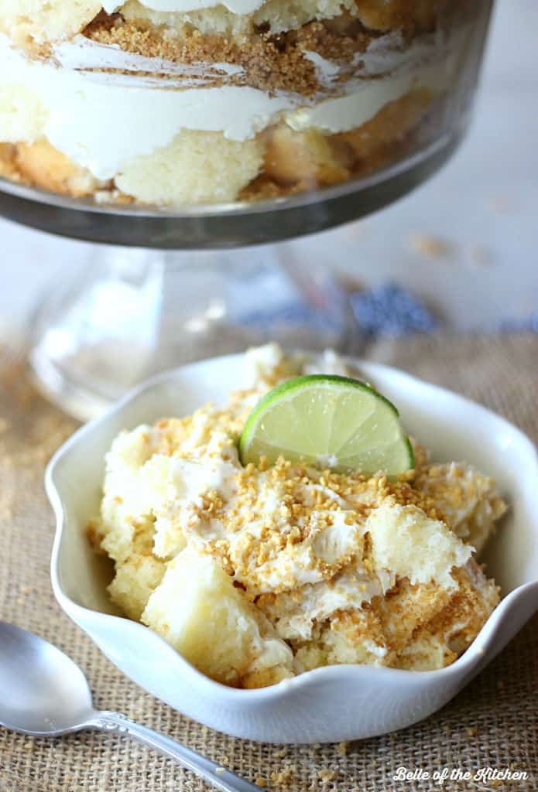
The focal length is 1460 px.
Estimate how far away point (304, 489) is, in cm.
40.1
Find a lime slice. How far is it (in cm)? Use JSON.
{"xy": [328, 428], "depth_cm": 41.3}
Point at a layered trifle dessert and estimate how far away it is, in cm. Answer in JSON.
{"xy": [297, 530], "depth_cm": 38.4}
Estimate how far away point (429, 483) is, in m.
0.417
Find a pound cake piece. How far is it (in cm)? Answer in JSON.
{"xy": [214, 623], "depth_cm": 37.2}
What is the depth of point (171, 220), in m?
0.459
